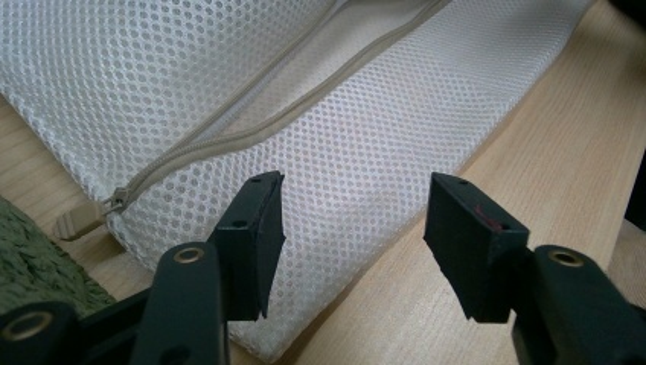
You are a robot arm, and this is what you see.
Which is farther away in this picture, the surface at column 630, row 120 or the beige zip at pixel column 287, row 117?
surface at column 630, row 120
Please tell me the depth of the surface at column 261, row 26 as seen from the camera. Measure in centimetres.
16.7
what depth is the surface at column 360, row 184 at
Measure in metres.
0.154
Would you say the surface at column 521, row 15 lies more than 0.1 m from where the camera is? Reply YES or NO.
YES
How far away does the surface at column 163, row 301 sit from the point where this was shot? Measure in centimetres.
5.4
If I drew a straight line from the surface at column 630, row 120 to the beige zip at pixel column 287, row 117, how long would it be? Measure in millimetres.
233
